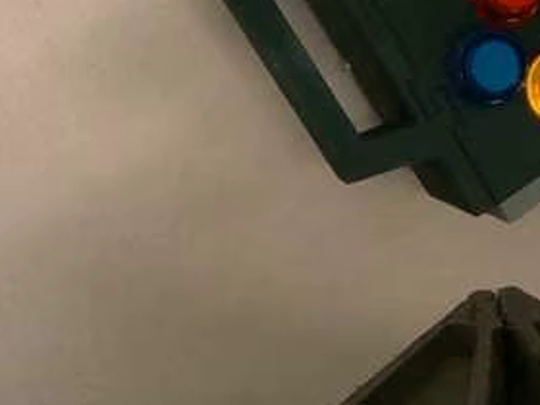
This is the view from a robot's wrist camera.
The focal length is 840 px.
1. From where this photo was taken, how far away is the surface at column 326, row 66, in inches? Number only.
15.1
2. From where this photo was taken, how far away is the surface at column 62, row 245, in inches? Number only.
15.7
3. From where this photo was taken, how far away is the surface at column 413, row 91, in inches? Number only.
12.5
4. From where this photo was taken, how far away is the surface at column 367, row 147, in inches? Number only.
12.6
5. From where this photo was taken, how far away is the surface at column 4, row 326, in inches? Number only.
15.8
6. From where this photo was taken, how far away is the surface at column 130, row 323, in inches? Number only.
16.0
